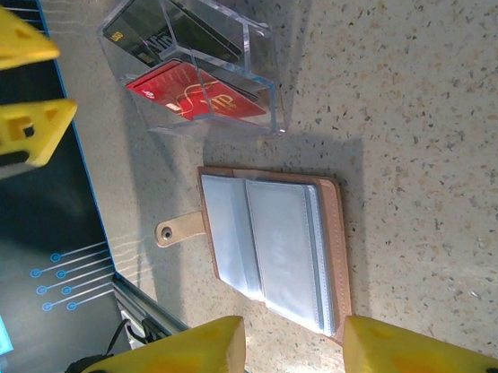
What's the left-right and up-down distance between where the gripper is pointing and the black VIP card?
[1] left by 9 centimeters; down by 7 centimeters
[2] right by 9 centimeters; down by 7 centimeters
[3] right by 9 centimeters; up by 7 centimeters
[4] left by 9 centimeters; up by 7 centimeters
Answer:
[4]
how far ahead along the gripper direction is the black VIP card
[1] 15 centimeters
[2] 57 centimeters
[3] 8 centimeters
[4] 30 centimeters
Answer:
[1]
